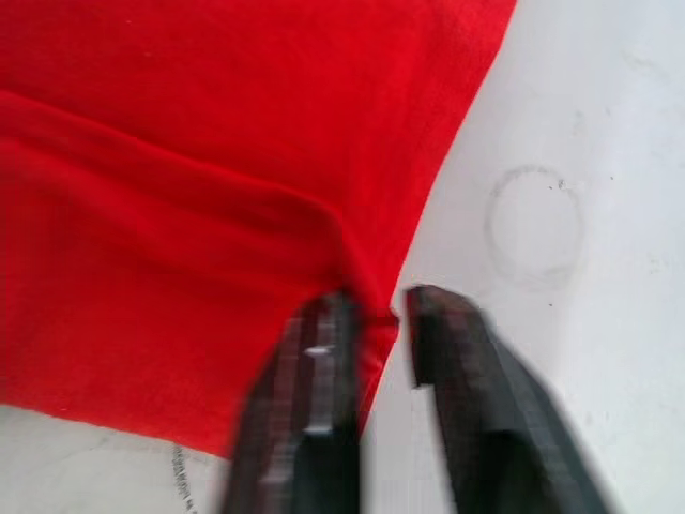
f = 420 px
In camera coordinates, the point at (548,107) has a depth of 5.6 inches.
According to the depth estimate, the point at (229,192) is 3.9 inches from the camera.
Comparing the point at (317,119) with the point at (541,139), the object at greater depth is the point at (541,139).
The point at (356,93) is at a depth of 4.4 inches.
